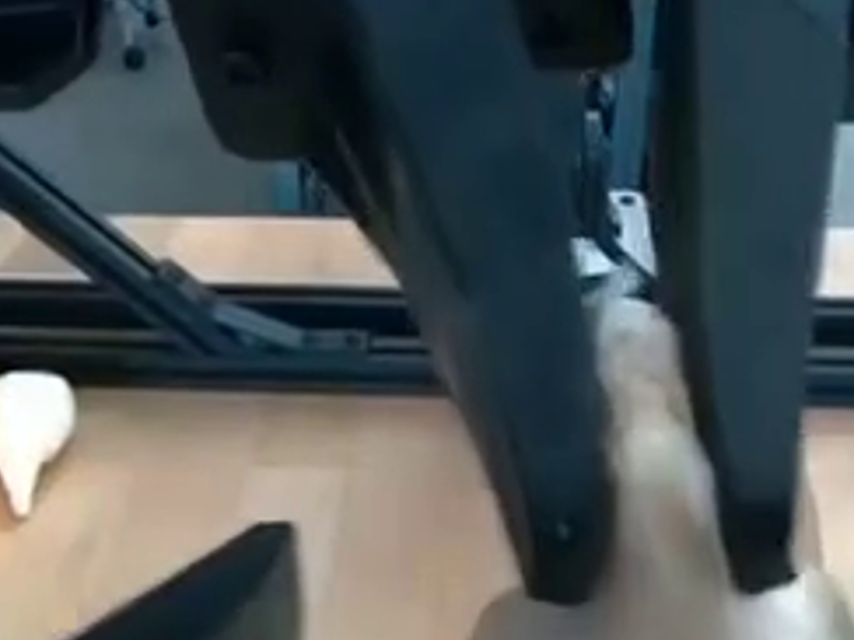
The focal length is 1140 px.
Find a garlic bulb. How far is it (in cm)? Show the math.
Location: (29, 396)
Opposite edges: (29, 372), (29, 512)
Span in pixels = 512 - 372 = 140 px
True span: about 6.2 cm
Distance = focal length * true span / span in pixels = 1140 * 6.2 / 140 = 50.5 cm
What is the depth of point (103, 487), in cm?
51.7
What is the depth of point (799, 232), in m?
0.087
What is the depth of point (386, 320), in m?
0.610
